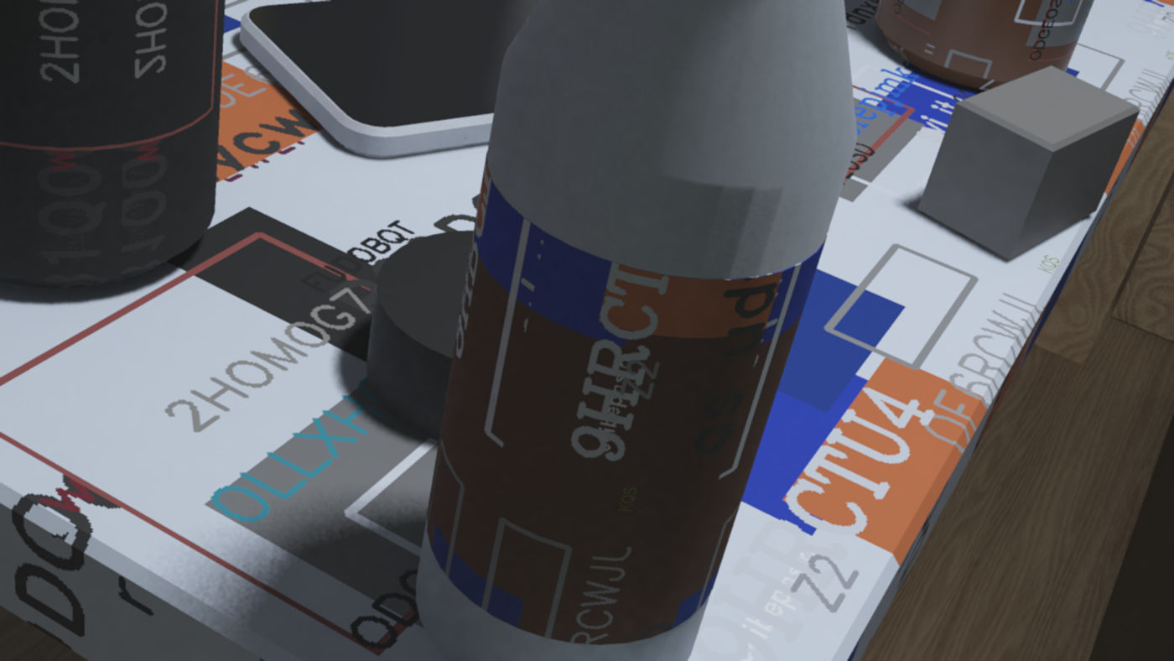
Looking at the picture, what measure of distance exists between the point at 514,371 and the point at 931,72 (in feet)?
1.007

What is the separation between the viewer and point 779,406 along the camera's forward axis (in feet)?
0.968

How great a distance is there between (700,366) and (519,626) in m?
0.052

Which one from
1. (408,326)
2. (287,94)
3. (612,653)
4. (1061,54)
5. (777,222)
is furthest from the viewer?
(1061,54)

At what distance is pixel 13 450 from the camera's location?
9.58 inches

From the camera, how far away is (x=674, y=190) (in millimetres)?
169

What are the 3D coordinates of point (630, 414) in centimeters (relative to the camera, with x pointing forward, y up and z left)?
(18.7, -1.1, -0.6)

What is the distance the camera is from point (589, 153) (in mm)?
170

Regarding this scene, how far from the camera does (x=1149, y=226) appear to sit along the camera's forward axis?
2.036m

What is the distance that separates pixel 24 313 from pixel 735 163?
16.3cm

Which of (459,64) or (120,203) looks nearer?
(120,203)

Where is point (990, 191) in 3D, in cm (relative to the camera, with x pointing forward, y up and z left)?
(36.2, 3.5, -10.0)

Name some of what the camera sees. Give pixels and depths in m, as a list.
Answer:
- block [1026, 160]: 0.352 m

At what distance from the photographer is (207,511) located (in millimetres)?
240

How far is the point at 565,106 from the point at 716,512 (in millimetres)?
66

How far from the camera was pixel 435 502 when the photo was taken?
0.715ft

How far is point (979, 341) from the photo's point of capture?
0.331 metres

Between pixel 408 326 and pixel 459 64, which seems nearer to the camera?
pixel 408 326
